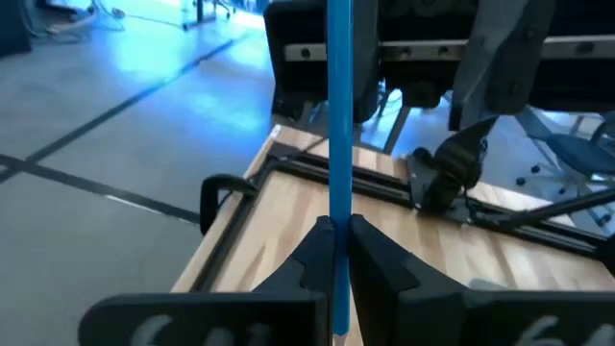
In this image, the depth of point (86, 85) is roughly 247 cm.
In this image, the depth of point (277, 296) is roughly 4 cm.
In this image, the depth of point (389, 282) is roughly 6 cm.
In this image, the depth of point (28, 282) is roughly 120 cm.
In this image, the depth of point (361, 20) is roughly 15 cm.
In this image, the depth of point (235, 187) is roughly 55 cm.
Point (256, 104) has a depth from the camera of 277 cm.
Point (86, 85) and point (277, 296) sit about 312 cm from each other.
